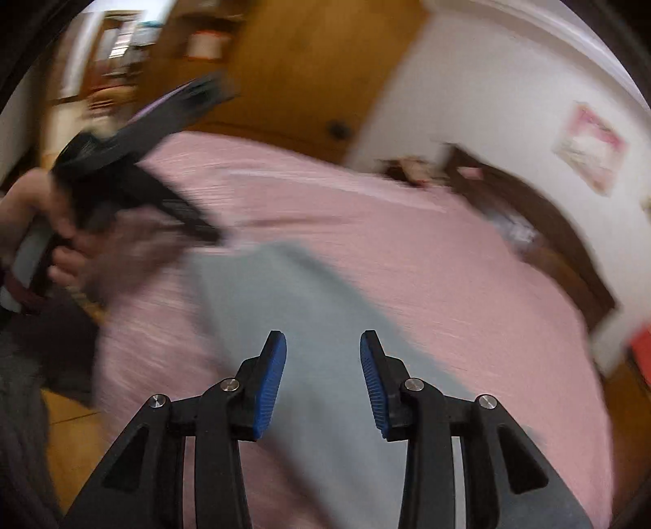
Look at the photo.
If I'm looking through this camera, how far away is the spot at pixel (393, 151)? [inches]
85.4 in
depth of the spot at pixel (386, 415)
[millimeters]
70 mm
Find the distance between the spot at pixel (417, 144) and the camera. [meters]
2.017 m
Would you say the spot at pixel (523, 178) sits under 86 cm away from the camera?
No
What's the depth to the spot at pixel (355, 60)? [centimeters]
159.0 cm
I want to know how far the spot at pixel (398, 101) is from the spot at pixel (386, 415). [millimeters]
2763 mm
